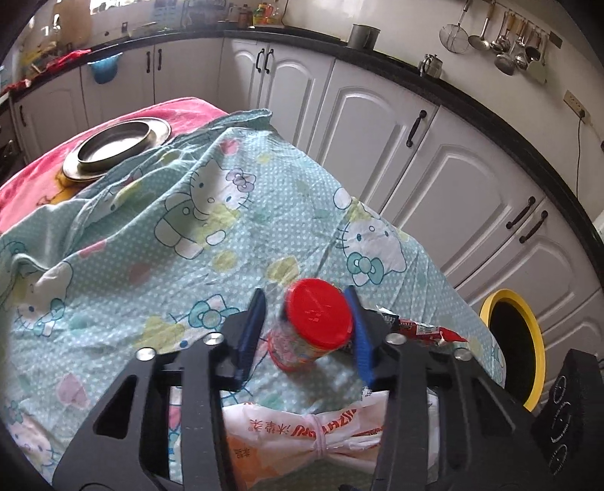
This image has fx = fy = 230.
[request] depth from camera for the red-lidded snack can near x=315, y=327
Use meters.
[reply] That's 0.092 m.
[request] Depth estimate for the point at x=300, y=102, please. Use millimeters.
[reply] Looks like 833 mm.
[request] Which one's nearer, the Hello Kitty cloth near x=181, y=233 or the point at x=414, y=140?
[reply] Should be the Hello Kitty cloth near x=181, y=233.
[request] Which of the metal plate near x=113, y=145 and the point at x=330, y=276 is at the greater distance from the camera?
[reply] It would be the metal plate near x=113, y=145.
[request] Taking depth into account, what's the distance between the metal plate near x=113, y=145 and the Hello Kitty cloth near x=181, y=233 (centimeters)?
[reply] Close to 24.2 cm.
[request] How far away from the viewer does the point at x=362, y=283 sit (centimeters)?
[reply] 21.6 cm or so.
